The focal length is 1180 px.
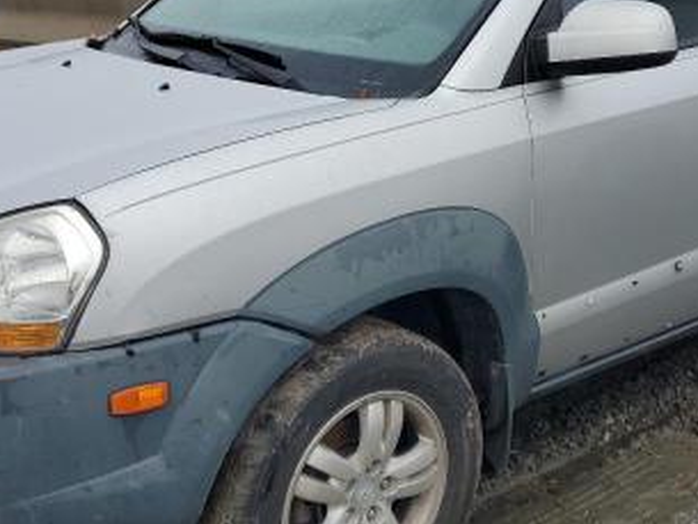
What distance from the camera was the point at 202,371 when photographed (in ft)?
7.51

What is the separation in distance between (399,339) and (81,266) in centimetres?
73

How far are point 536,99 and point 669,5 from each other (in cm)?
68

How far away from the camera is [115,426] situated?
2.25 metres

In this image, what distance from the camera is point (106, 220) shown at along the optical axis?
2.23 metres

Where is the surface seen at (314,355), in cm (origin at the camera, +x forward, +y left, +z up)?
(249, 7, -19)

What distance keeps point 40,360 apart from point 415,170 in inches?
35.1

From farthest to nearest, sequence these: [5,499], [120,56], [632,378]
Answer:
[632,378], [120,56], [5,499]

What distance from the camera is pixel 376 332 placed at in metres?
2.58

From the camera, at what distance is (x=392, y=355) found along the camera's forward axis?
8.42 feet

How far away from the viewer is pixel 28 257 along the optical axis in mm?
2248

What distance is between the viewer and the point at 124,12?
11486 mm

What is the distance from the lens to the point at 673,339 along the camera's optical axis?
136 inches

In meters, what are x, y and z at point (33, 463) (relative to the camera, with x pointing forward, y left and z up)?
(2.23, 0.58, -0.37)

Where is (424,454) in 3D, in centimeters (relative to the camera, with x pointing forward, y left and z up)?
(274, -17, -44)

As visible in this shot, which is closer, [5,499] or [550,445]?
[5,499]

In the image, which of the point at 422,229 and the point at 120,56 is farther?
the point at 120,56

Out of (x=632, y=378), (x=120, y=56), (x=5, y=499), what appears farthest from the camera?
(x=632, y=378)

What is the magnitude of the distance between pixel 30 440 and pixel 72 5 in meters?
11.1

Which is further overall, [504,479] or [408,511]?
[504,479]

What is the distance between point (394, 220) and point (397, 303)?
282 millimetres

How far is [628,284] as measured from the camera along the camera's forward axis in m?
3.14

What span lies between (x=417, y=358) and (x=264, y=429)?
40cm
